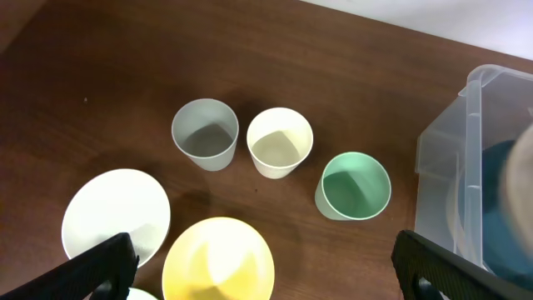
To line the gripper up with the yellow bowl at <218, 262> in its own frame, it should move 6.0 cm to the left and 19.9 cm down.
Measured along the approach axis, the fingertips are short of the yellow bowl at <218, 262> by 16.8 cm.
